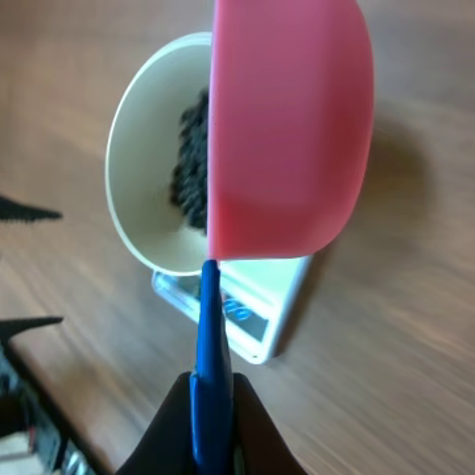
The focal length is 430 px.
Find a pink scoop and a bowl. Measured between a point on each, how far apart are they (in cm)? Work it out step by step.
Pink scoop: at (293, 74), depth ≈ 9.0 cm
Bowl: at (164, 243), depth ≈ 35.4 cm
Difference in the image plane ≈ 7.1 cm
Depth difference = 35.4 - 9.0 = 26.4 cm
Straight-line distance = √(difference in the image plane² + depth difference²) = √(7.1² + 26.4²) = 27.3 cm
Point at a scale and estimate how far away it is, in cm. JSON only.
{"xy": [261, 283], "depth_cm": 35.7}
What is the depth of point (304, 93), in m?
0.091
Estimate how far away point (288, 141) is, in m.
0.092
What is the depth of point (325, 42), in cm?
9.1
